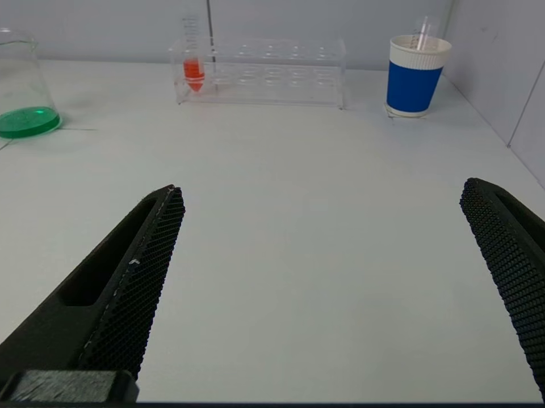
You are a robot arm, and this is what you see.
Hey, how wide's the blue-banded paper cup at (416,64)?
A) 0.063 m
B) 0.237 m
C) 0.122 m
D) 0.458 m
A
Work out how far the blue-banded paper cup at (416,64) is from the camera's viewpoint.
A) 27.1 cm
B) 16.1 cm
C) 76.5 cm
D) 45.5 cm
D
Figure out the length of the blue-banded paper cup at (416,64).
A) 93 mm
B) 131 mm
A
